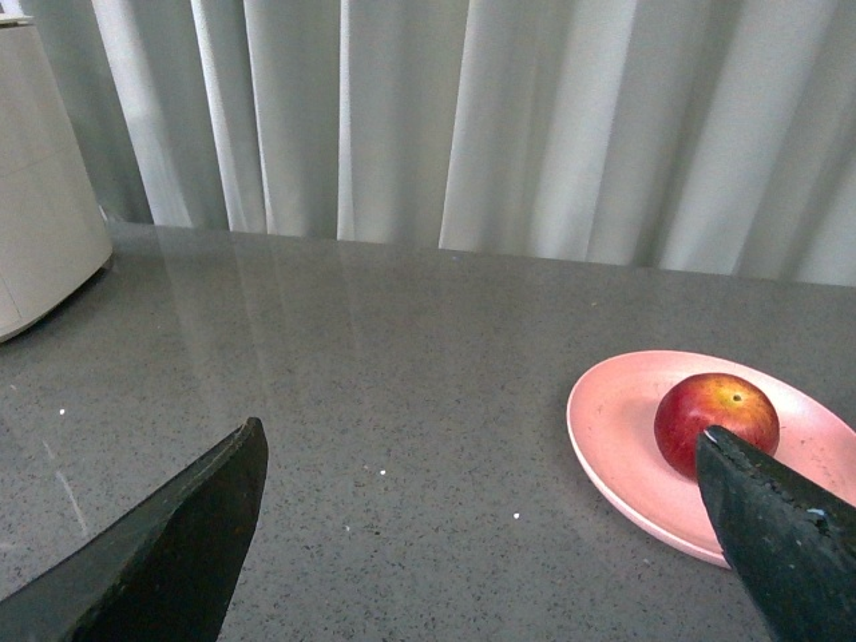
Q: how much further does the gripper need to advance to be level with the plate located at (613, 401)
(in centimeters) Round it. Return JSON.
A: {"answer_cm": 29}
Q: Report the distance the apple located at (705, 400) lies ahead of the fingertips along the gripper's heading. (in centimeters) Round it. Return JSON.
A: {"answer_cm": 22}
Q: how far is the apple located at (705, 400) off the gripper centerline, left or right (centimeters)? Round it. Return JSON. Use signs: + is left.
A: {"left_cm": -19}
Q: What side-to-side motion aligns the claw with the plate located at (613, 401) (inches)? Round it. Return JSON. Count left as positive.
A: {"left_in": -6}
